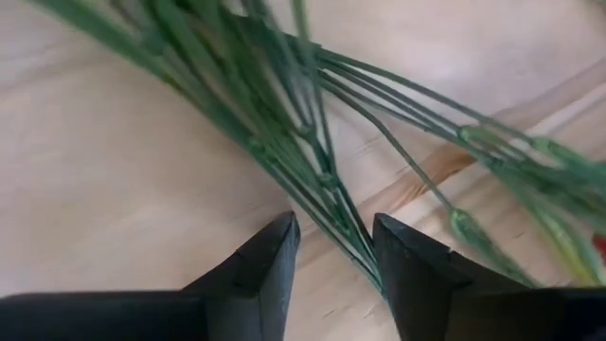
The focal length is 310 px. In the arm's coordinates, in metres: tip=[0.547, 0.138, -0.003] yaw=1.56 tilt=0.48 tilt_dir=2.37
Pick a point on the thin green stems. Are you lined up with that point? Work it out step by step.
Thin green stems: at (355, 237)
Where the gripper would land: (336, 223)
Gap right in the image ≈ 0.004 m
Gap up in the image ≈ -0.004 m
Image right, in the arm's axes = (cos(yaw), sin(yaw)) = (cos(1.56), sin(1.56)) = (0.011, 1.000)
Image up, in the arm's axes = (-sin(yaw), cos(yaw)) = (-1.000, 0.011)
Move = gap right × image right + gap up × image up = 0.004 × (0.011, 1.000) + (-0.004) × (-1.000, 0.011) = (0.004, 0.004) m
New position = tip + move = (0.547, 0.138) + (0.004, 0.004) = (0.551, 0.142) m
Length of the move = √(0.004² + 0.004²) = 0.006 m
Lined up (within 0.02 m)? 0.006 < 0.02, so yes
